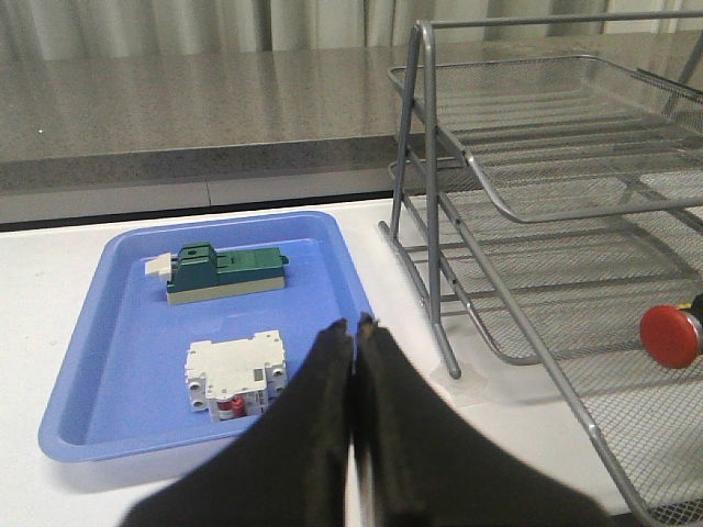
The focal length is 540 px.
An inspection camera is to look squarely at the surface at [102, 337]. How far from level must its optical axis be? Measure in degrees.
About 25°.

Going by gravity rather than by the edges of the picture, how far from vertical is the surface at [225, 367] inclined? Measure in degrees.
About 89°.

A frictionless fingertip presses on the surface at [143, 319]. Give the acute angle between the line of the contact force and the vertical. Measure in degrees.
About 1°.

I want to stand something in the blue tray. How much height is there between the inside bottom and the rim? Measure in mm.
About 29mm.

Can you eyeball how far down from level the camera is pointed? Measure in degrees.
About 33°.

